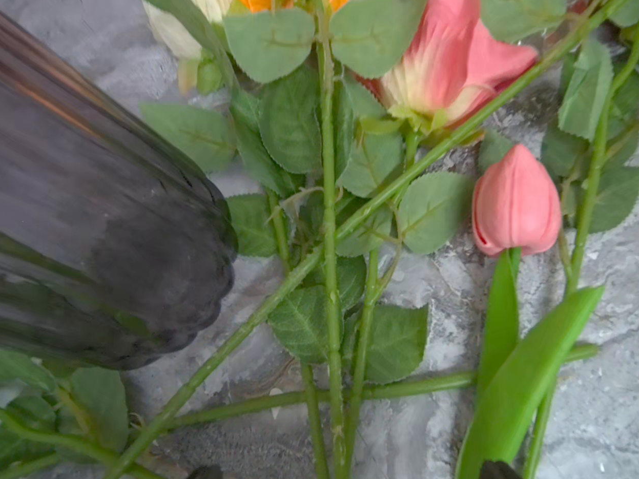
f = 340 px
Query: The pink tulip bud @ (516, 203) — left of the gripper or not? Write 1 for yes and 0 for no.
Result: 0
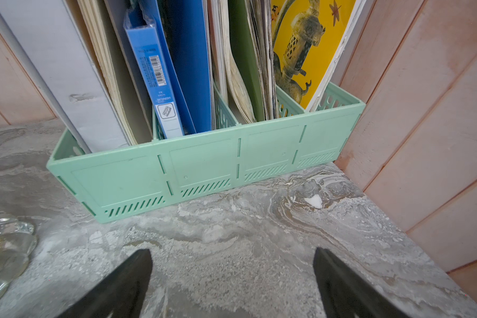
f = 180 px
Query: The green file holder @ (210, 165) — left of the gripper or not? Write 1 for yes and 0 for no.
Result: 1
